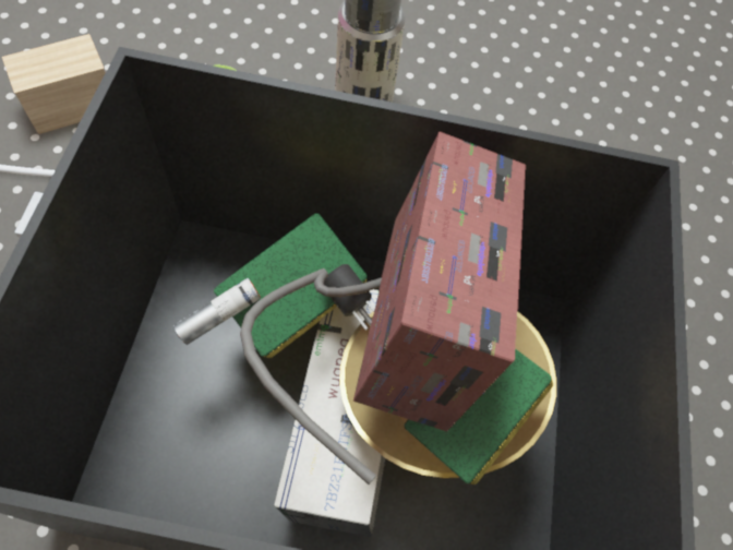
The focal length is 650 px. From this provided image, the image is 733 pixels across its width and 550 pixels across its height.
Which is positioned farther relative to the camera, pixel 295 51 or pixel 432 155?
pixel 295 51

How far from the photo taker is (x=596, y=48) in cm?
80.8

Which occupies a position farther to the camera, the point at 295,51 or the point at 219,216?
the point at 295,51

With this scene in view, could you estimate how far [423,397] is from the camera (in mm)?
389

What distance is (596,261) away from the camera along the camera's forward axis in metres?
0.565

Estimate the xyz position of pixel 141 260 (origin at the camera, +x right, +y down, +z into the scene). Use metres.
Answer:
(-0.194, -0.013, 0.566)

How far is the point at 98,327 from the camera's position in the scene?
50.7 centimetres

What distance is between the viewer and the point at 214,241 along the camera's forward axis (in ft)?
2.105

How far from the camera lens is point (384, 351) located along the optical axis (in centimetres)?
36.1

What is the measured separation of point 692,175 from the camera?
0.727 m

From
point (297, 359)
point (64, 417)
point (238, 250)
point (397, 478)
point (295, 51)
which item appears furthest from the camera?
point (295, 51)

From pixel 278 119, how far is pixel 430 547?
1.177 feet

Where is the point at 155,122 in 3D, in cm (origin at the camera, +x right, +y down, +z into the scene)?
(-16.7, -12.0, 51.8)

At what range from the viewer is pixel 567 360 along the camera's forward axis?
58.7 centimetres

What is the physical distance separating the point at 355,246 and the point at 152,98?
0.227 m

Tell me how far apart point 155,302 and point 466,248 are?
0.342 m

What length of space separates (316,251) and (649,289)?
0.803 ft
